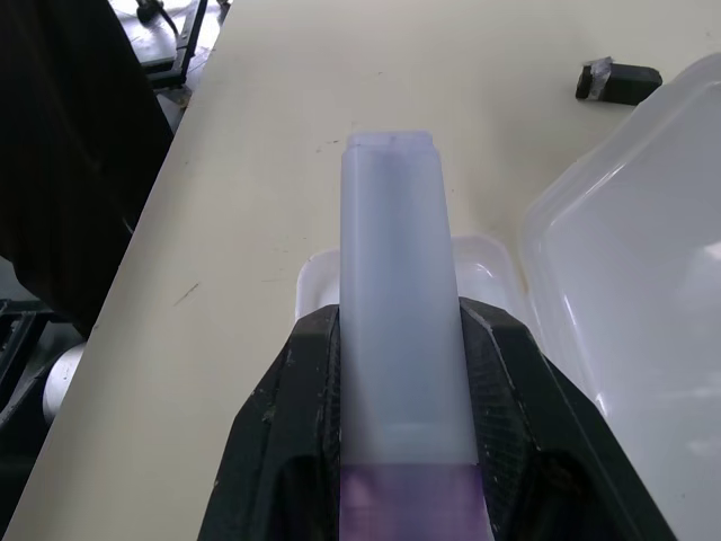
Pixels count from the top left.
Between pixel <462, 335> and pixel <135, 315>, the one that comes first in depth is pixel <462, 335>.
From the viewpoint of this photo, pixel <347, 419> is 7.8 centimeters away.
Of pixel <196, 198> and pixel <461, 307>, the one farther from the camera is pixel <196, 198>.
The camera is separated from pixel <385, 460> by 7.5 centimeters.
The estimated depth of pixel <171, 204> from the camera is 23.7 centimeters.
